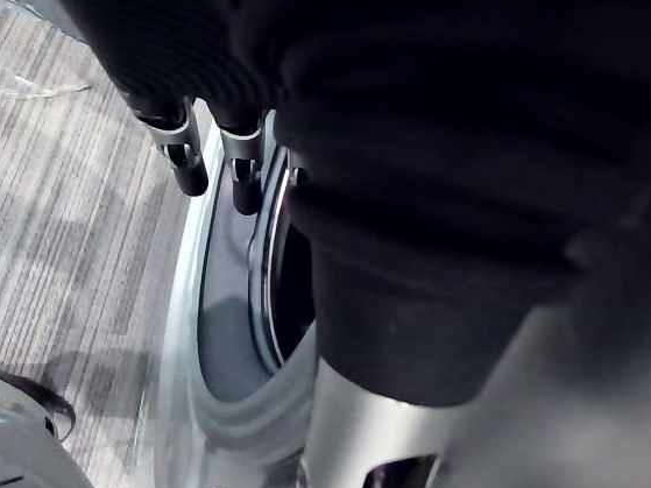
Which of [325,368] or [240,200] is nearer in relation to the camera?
[325,368]

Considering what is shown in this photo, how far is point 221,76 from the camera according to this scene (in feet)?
0.216

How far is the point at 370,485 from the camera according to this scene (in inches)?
2.82

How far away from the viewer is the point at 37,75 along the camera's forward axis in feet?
1.859

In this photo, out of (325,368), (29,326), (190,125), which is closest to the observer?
(325,368)

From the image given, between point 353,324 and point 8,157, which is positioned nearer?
point 353,324

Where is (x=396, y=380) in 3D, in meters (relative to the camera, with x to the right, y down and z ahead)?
(0.012, 0.023, 0.059)

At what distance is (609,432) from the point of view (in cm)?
7.4

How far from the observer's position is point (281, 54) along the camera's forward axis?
0.171 feet

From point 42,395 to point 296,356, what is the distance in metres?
0.500

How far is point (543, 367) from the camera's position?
0.073 metres

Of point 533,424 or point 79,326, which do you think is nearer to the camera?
point 533,424

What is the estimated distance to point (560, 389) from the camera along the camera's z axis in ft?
0.244

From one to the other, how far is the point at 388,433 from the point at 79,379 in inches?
22.04

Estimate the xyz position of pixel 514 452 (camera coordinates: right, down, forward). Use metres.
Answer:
(0.043, 0.048, 0.079)

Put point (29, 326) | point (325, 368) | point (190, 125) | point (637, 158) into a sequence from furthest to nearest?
point (29, 326) → point (190, 125) → point (325, 368) → point (637, 158)

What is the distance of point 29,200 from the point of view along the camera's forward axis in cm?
51.2

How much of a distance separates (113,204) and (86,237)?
6.4 centimetres

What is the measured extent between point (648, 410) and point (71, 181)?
2.188ft

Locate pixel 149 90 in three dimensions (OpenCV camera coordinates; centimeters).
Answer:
(-4.1, -3.5, 8.4)

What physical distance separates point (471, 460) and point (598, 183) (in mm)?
67

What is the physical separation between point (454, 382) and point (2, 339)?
0.603 meters

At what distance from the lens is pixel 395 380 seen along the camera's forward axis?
0.059 meters
